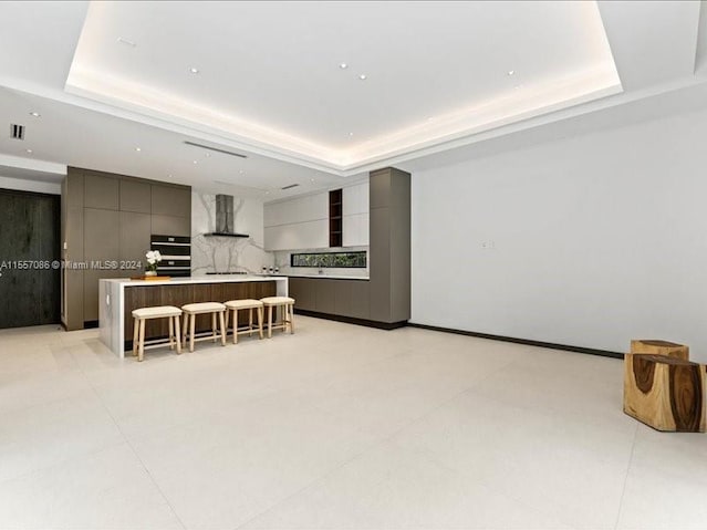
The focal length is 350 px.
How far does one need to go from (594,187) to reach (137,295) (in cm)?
621

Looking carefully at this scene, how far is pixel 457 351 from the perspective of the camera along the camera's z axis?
4676 mm

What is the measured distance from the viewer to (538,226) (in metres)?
4.99

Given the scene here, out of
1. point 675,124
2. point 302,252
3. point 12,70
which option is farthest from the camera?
point 302,252

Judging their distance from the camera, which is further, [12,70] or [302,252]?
[302,252]

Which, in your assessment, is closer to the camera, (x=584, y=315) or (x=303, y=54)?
(x=303, y=54)

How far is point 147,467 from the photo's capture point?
6.48 feet

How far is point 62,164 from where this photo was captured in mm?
5896

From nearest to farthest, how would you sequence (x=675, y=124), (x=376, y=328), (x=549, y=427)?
(x=549, y=427) < (x=675, y=124) < (x=376, y=328)

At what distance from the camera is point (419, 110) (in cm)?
465

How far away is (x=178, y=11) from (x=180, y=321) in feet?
12.8

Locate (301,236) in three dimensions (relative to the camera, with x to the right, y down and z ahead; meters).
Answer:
(-1.23, -0.68, 8.19)

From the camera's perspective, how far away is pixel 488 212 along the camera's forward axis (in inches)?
216

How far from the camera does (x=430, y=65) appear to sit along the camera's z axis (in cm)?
354

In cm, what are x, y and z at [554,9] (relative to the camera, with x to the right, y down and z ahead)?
(159, -201, 274)

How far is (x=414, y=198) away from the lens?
644 cm

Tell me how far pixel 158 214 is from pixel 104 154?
5.97ft

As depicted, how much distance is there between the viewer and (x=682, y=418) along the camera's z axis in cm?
247

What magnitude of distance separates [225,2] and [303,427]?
10.5 ft

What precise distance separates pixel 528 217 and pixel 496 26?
2861 mm

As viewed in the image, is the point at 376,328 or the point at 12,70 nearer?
the point at 12,70

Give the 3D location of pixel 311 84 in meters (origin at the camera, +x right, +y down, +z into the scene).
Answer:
(-0.47, -2.01, 3.87)

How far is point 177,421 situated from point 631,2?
430 centimetres
